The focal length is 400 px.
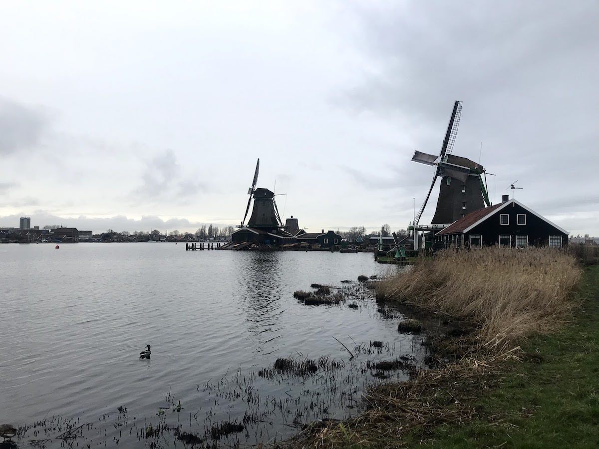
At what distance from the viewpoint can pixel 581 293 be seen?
53.6 feet

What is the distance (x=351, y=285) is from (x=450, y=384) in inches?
834

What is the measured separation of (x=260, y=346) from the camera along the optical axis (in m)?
13.0

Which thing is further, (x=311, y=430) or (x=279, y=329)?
(x=279, y=329)

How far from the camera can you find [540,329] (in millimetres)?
11250

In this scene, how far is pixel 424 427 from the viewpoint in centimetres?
606

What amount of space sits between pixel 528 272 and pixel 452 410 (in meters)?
11.1

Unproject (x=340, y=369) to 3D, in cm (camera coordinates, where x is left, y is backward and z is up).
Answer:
(-108, -1034, -380)

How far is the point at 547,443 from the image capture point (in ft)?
16.4

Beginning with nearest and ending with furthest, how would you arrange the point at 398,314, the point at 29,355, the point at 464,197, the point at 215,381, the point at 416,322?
the point at 215,381 → the point at 29,355 → the point at 416,322 → the point at 398,314 → the point at 464,197

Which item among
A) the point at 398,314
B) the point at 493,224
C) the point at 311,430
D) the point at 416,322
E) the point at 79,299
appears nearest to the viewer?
the point at 311,430

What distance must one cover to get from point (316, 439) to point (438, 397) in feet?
8.39

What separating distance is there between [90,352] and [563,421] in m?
12.3

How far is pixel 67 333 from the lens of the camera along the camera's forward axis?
48.7 ft

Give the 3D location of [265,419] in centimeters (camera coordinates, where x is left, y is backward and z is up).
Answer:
(64, -757, -372)

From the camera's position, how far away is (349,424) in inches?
260

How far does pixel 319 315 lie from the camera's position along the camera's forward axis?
1827 centimetres

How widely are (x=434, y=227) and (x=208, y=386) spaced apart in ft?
145

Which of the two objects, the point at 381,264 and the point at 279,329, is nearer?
the point at 279,329

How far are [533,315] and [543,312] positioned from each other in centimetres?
61

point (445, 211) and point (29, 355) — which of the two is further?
point (445, 211)

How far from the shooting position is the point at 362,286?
1094 inches

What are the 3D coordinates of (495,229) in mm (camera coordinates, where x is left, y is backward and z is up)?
(-17607, -35500, -470)
